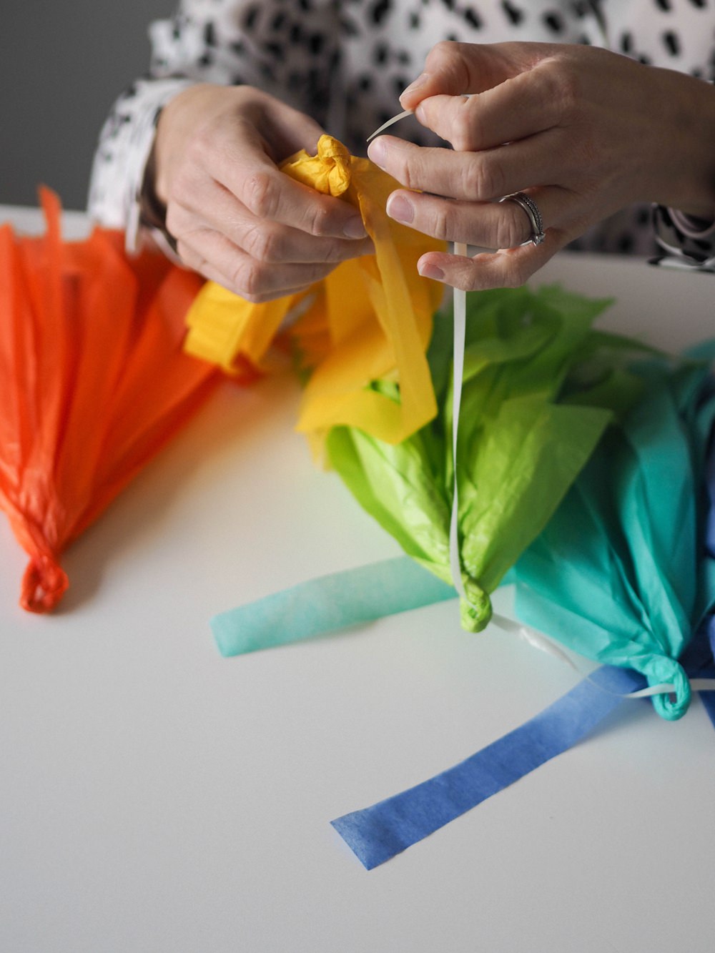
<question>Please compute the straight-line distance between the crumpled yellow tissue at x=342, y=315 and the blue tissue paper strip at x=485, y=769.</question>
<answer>28.5 centimetres</answer>
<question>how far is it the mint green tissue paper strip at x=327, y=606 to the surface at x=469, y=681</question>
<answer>8.2 centimetres</answer>
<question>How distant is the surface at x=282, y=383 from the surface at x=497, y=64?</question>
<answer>27.0 centimetres</answer>
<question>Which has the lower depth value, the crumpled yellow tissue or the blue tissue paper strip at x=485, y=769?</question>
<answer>The blue tissue paper strip</answer>
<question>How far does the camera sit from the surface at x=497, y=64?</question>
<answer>62.5 centimetres</answer>
